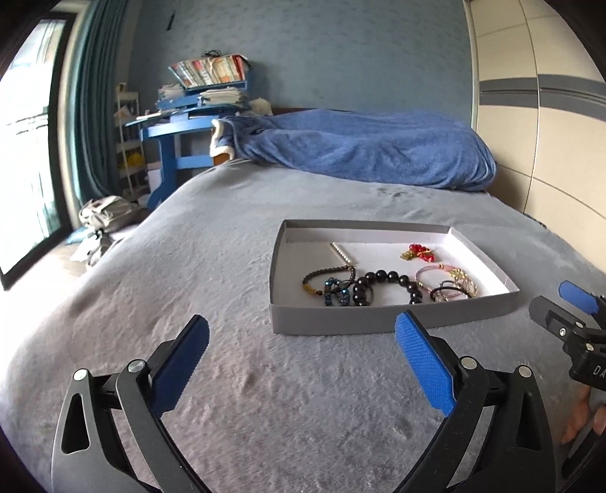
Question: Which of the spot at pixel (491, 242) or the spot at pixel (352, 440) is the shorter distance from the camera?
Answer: spot at pixel (352, 440)

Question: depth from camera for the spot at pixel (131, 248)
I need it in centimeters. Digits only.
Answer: 28.6

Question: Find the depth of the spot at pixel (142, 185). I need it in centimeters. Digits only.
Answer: 167.1

